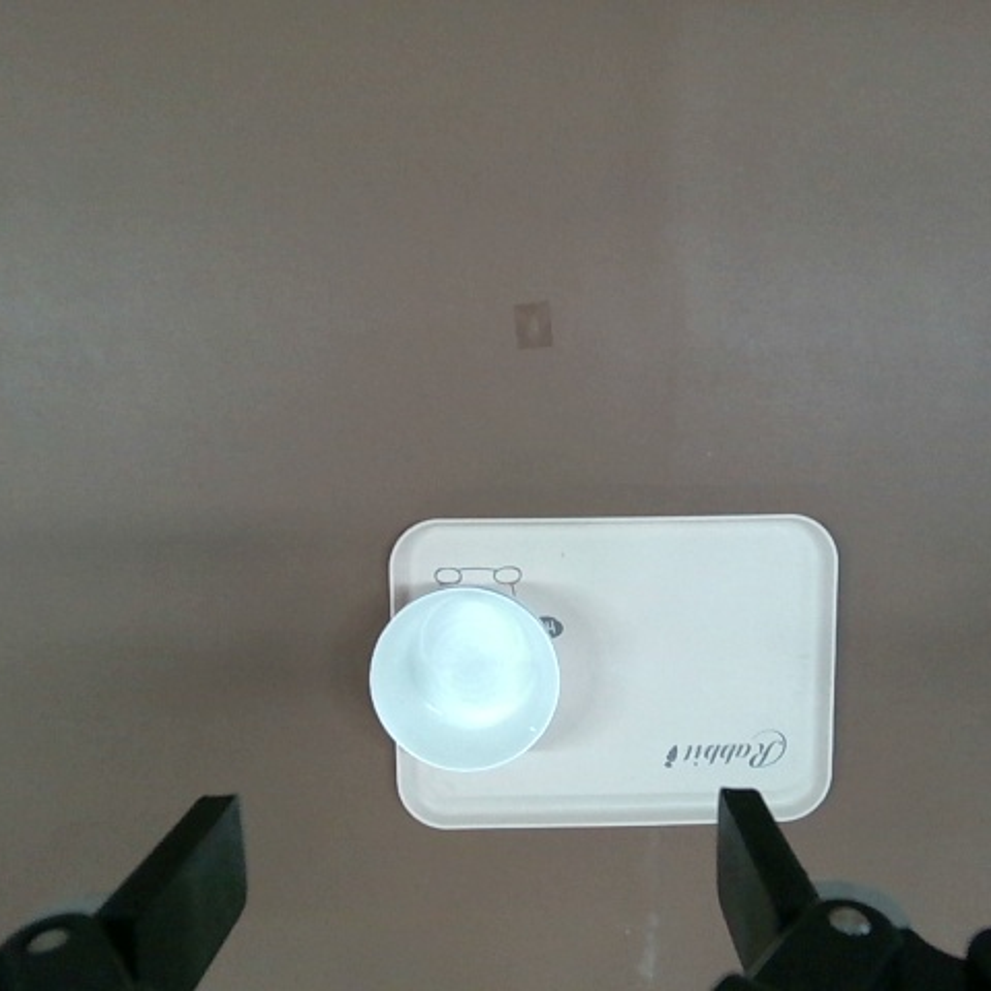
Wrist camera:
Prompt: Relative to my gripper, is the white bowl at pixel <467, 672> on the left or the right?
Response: left

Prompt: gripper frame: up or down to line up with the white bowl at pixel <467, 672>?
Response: down

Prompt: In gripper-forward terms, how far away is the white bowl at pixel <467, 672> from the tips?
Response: 37.3 cm

